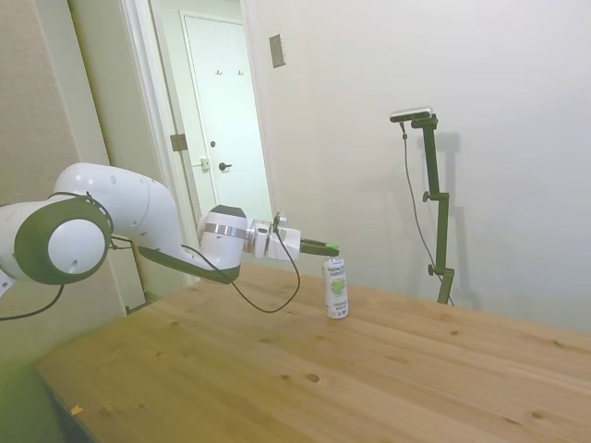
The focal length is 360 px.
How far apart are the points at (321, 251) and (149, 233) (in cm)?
42.3
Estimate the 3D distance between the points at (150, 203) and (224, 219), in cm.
20.5
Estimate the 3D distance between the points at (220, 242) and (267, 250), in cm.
11.5
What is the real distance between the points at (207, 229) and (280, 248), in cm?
16.9
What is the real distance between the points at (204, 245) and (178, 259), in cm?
10.7
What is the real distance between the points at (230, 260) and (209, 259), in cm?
4.6
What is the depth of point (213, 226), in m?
0.800
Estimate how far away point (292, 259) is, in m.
0.835
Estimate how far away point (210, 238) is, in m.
0.800
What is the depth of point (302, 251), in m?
0.896
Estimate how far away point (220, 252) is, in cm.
79.0
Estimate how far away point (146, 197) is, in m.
0.612
